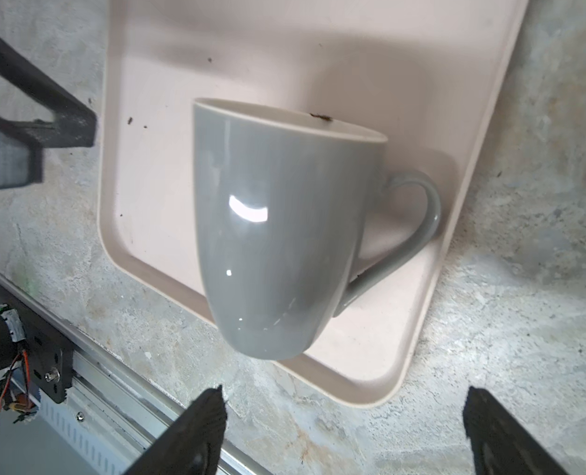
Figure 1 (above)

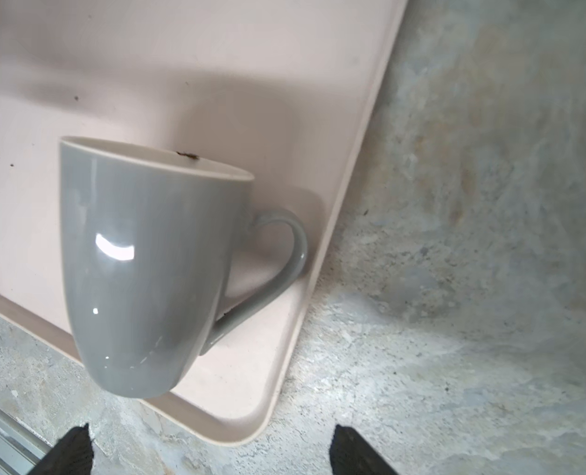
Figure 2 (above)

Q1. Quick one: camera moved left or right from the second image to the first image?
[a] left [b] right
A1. a

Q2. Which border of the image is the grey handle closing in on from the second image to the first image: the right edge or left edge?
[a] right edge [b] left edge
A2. a

